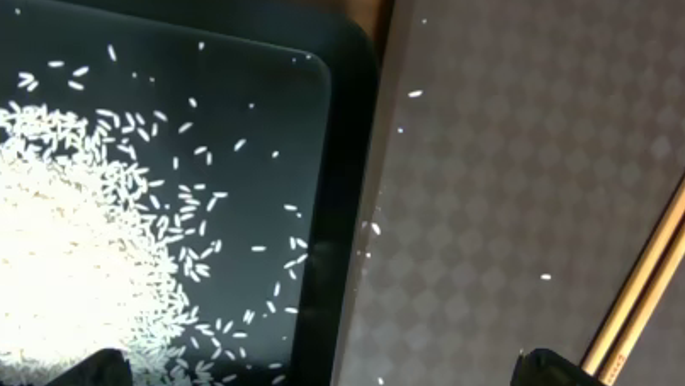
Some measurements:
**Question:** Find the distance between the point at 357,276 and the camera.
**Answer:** Around 27.5 centimetres.

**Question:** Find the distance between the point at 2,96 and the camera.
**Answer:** Around 22.7 centimetres.

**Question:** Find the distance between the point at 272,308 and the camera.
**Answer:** Around 26.4 centimetres.

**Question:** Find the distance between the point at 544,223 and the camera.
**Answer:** Around 30.2 centimetres.

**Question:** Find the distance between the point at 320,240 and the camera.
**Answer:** Around 26.6 centimetres.

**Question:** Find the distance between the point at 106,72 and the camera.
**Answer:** Around 23.7 centimetres.

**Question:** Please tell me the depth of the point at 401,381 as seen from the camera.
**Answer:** Approximately 28.5 centimetres.

